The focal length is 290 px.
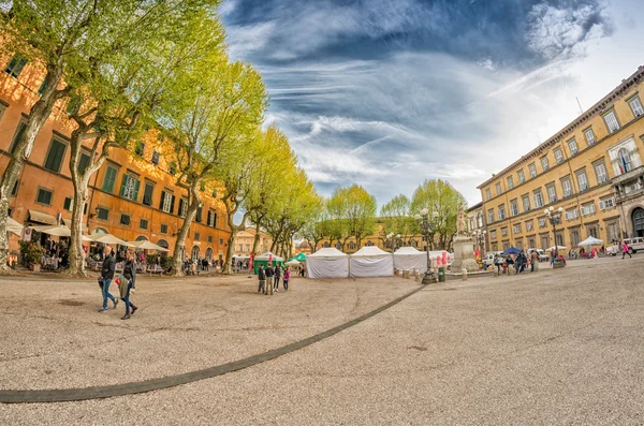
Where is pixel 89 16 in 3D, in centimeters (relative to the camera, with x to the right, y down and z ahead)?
(-897, -759, 1102)

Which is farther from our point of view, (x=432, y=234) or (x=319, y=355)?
(x=432, y=234)

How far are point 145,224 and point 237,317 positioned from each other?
24.9 m

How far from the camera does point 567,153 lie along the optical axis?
38.6 meters

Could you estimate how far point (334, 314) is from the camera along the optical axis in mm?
7930

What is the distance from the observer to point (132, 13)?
1154 cm

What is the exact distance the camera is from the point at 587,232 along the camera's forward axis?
34.2 metres

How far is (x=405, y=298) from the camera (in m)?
10.9

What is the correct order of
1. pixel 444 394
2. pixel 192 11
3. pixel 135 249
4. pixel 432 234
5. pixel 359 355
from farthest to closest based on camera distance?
1. pixel 432 234
2. pixel 135 249
3. pixel 192 11
4. pixel 359 355
5. pixel 444 394

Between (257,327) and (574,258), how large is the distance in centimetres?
4224

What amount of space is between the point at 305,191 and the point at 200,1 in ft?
77.3

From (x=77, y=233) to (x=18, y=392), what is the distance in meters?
14.2

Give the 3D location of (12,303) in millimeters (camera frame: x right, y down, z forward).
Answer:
(-7582, 2208, 6984)

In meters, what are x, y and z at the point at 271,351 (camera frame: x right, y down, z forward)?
(-0.83, 2.25, 4.63)

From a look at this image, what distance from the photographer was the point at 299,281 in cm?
2183

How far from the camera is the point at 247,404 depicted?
2893 millimetres

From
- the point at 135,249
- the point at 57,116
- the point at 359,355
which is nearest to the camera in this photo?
the point at 359,355

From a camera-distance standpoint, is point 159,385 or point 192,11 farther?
point 192,11

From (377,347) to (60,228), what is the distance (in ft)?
65.7

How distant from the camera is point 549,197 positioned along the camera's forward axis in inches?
1642

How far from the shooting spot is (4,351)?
13.2 feet

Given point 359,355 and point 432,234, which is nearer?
point 359,355

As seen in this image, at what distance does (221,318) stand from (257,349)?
2.83m
